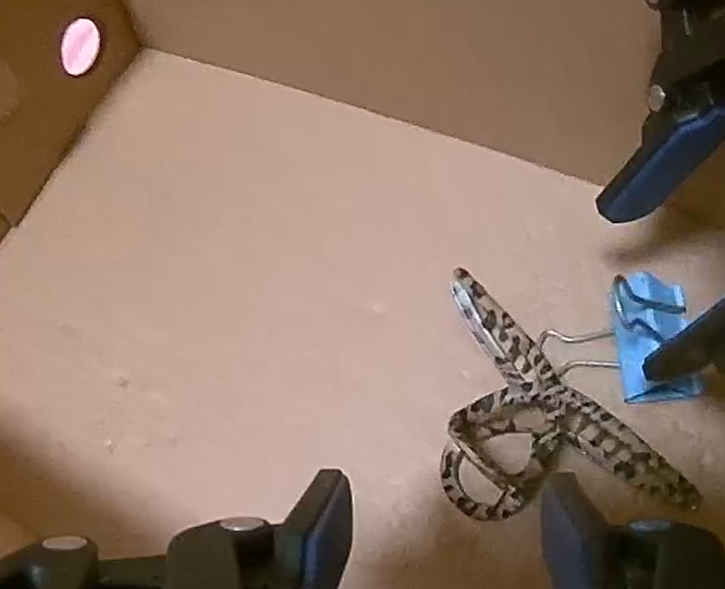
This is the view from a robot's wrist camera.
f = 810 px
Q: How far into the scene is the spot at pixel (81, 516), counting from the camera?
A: 268 mm.
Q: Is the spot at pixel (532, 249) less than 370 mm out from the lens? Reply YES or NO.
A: YES.
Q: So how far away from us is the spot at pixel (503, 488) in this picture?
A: 248 mm.
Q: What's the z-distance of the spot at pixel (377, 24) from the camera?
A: 279 mm.
